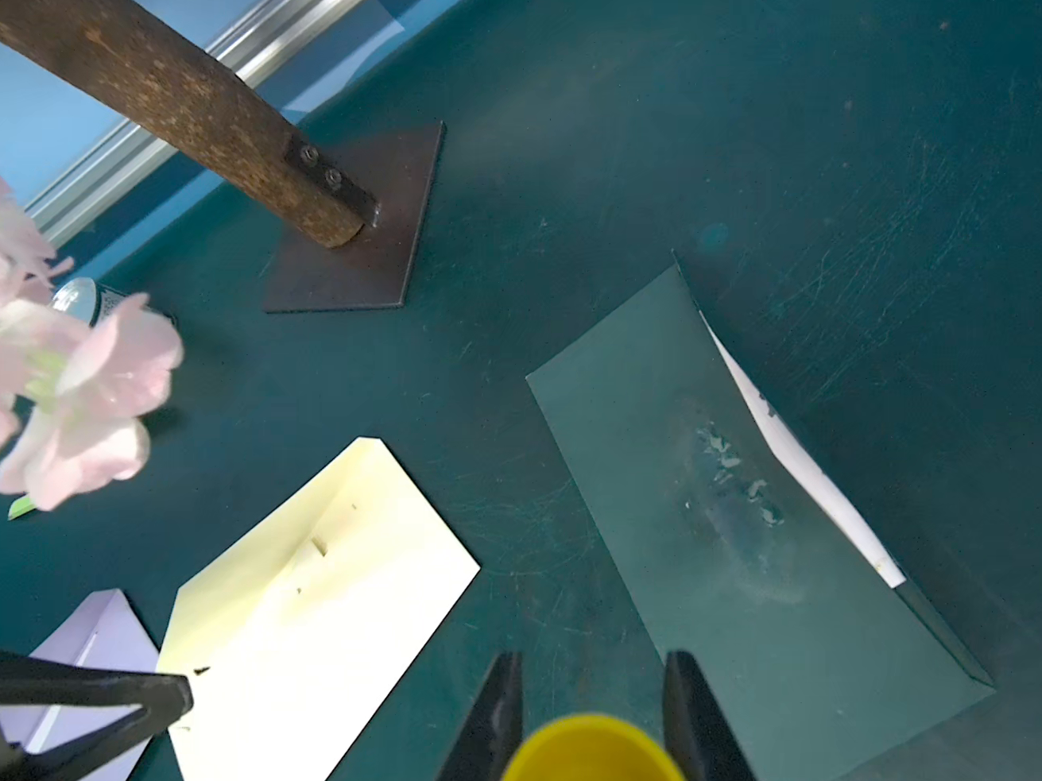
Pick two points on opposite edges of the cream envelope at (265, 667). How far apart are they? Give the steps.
Physical size ≈ 22.3 cm
Opposite edges: (184, 778), (406, 476)
Size in pixels = √((406 − 184)² + (778 − 476)²) = 375 px
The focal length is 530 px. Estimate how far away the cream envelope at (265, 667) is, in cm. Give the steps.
Depth = focal length × physical size ÷ size in pixels = 530 × 22.3 ÷ 375 = 31.5 cm
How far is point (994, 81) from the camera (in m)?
0.27
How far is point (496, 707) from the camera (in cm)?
8.6
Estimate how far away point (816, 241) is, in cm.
28.4
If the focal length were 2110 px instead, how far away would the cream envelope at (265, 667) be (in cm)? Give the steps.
Depth = focal length × physical size ÷ size in pixels = 2110 × 22.3 ÷ 375 = 125.5 cm
